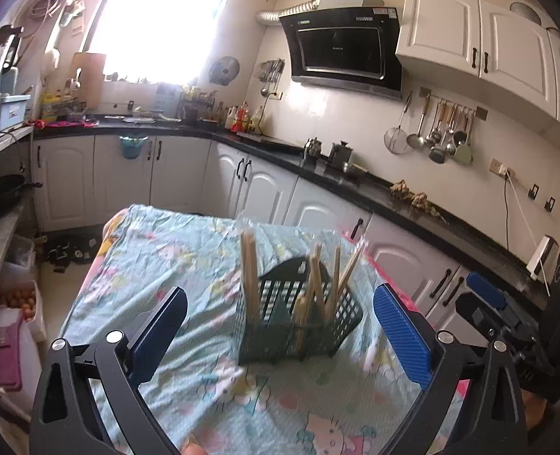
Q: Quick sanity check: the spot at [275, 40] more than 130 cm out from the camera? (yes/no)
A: Yes
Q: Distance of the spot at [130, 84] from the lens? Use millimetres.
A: 1270 mm
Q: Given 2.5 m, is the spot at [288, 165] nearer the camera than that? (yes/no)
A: Yes
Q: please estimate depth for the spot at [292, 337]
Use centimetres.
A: 29.2 cm
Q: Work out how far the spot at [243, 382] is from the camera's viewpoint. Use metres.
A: 0.272 m
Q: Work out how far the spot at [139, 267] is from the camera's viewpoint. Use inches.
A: 16.2 in
